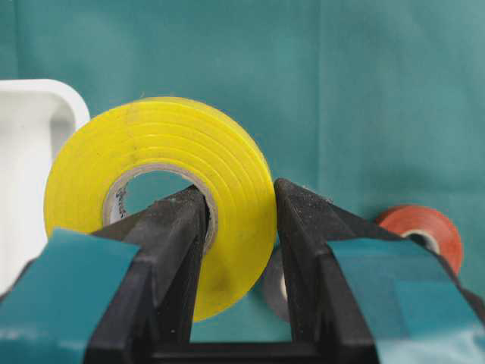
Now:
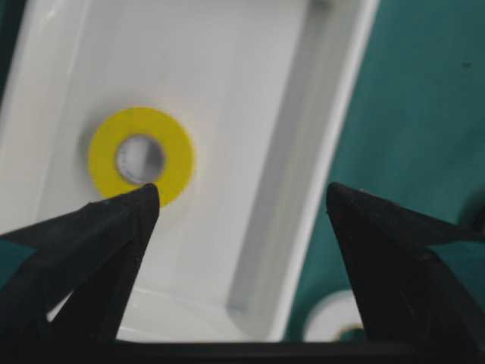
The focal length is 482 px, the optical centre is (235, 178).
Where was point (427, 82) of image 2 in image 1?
hidden
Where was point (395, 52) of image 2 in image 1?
hidden
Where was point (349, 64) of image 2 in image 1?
hidden
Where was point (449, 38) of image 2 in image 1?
hidden
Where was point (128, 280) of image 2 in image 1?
on the gripper
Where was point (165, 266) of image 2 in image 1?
out of view
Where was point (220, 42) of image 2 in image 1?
out of view
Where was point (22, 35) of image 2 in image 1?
out of view
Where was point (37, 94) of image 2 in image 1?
out of view
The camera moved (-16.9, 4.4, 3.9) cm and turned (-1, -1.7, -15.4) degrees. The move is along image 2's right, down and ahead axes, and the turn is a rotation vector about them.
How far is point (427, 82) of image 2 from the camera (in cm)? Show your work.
Match in image 1: hidden, so can't triangulate
Estimated depth ≈ 35.5 cm
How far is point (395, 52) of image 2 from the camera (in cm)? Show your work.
Match in image 1: hidden, so can't triangulate
Estimated depth ≈ 35.4 cm
